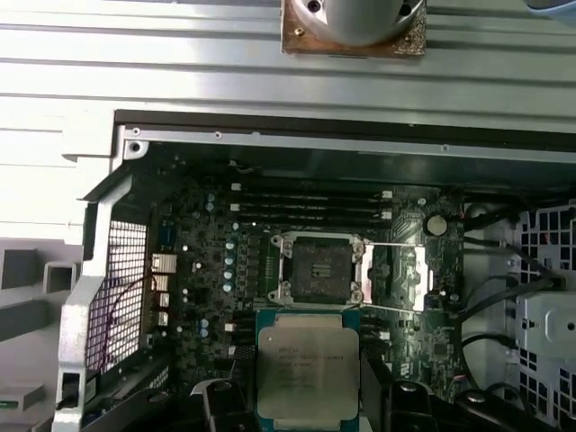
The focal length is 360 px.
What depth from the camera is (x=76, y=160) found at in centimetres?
22.5

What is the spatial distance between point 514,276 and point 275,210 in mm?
257

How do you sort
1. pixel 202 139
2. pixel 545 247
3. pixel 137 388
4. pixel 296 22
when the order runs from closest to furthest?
1. pixel 202 139
2. pixel 137 388
3. pixel 545 247
4. pixel 296 22

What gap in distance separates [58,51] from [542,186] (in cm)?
52.2

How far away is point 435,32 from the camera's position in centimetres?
39.9

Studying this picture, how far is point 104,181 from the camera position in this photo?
21.8cm

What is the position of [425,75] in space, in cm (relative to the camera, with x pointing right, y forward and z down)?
(15.5, 39.5, -16.1)

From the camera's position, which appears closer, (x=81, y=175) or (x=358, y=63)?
(x=81, y=175)

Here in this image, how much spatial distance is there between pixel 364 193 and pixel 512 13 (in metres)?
0.28

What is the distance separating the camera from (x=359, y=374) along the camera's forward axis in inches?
5.83

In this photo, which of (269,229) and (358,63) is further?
(358,63)

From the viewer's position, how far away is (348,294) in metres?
0.35

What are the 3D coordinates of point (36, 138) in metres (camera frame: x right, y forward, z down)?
(-0.275, 0.389, -0.090)

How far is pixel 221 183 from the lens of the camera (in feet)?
1.18

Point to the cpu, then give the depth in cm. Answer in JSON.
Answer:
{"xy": [308, 364], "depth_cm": 14.9}

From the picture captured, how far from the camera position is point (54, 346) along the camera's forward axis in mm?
366

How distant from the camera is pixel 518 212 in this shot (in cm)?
37.0

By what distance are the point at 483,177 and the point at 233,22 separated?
30.9cm
